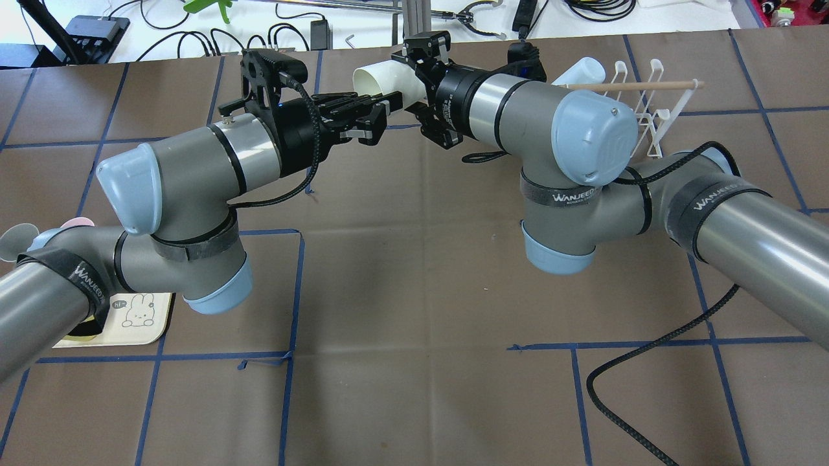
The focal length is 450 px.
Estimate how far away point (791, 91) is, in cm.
96.9
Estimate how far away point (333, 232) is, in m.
0.892
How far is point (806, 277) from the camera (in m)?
0.318
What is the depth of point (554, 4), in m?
1.221
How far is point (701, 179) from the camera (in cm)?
42.7
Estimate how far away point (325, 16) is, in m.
1.234
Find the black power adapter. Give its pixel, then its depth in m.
(321, 32), 1.217 m
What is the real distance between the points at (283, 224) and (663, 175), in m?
0.684
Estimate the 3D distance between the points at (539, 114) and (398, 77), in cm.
23.2
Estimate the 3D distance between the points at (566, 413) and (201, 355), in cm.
63.3
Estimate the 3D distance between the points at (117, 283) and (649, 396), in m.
0.773
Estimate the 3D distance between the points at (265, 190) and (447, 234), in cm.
39.1
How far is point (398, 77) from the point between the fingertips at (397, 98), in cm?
2.6
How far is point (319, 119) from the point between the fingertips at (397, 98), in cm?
13.6
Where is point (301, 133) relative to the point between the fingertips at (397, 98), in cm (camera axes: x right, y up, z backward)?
-9.5, -6.9, 10.9
